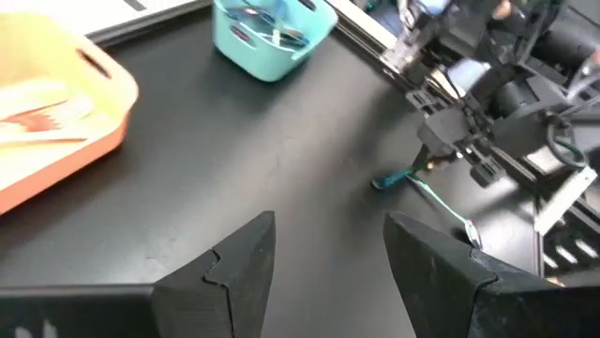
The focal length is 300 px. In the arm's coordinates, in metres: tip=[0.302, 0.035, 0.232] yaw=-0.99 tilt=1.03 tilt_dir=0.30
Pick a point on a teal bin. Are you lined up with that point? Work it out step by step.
Teal bin: at (267, 60)
Where the gripper would land if lowered straight down: (212, 324)
Gap right in the picture ≈ 0.012 m
Gap up in the picture ≈ 0.340 m
Picture right, in the arm's axes = (cos(yaw), sin(yaw)) = (cos(-0.99), sin(-0.99)) = (0.549, -0.836)
Picture up, in the arm's axes = (-sin(yaw), cos(yaw)) = (0.836, 0.549)
Move = gap right × picture right + gap up × picture up = 0.012 × (0.549, -0.836) + 0.340 × (0.836, 0.549) = (0.291, 0.177) m
Goal = tip + move = (0.302, 0.035) + (0.291, 0.177) = (0.593, 0.212) m
Distance to move = √(0.291² + 0.177²) = 0.341 m
Lined up (within 0.02 m)? 0.341 ≥ 0.02, so no
